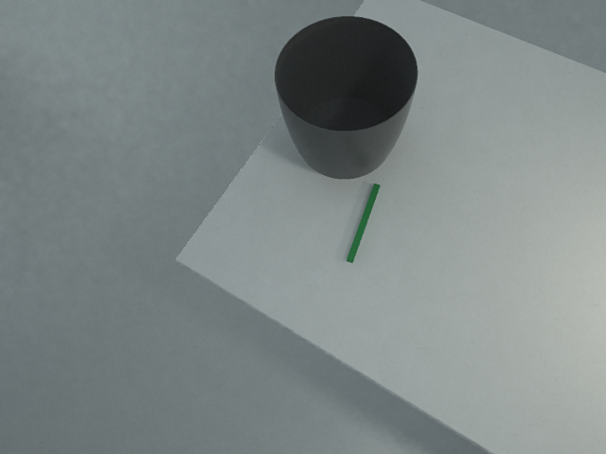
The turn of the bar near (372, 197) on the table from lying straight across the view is 69 deg.
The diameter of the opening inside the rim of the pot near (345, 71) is 22.7 cm.
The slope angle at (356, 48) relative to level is 86 deg.
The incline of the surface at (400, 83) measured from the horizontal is 85 deg.
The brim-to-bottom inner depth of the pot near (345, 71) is 19.6 cm.
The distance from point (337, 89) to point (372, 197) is 24.2 cm.
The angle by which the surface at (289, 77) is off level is 86 deg.
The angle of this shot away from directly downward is 23 deg.
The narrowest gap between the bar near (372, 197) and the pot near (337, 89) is 2.4 cm.
